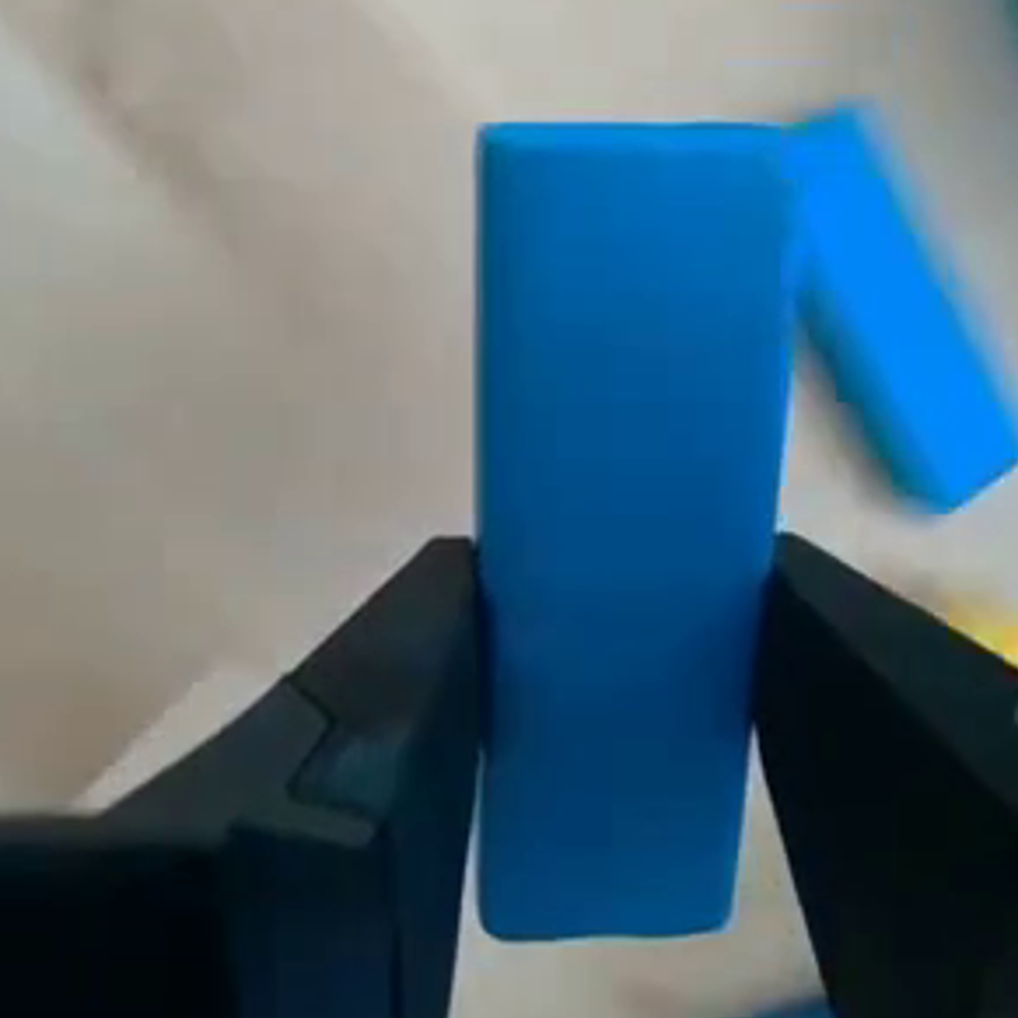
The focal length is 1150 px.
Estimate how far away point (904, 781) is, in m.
0.07
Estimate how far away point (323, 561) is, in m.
0.21
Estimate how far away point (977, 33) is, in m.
0.23
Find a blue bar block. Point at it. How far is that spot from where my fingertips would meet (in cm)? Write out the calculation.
Where the fingertips would meet: at (606, 611), depth ≈ 10.9 cm
Blue bar block: at (634, 236), depth ≈ 8.2 cm
Ahead = object depth - fingertip depth = 8.2 - 10.9 = -2.7 cm
Right of the fingertips ≈ -0.1 cm
Down from the fingertips ≈ -3.1 cm
Total distance = sqrt(ahead^2 + right^2 + down^2) = sqrt((-2.7)^2 + (-0.1)^2 + (-3.1)^2) = 4.1 cm
